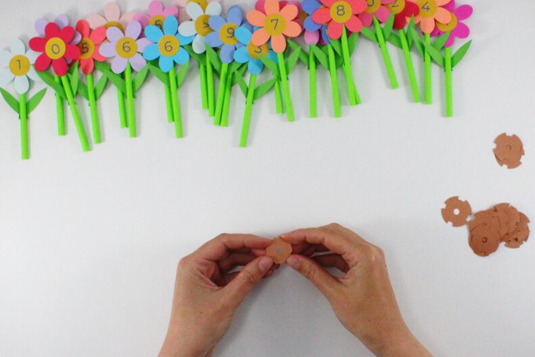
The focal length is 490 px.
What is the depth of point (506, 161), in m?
0.537
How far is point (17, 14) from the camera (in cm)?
59.9
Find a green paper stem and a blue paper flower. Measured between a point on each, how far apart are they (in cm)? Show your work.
Green paper stem: at (76, 114), depth ≈ 57.2 cm
Blue paper flower: at (226, 33), depth ≈ 54.5 cm
Gap across the image ≈ 19.8 cm
Depth gap = 57.2 - 54.5 = 2.7 cm
Distance = sqrt(gap across the image^2 + depth gap^2) = sqrt(19.8^2 + 2.7^2) = 20.0 cm
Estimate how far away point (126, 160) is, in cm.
57.1
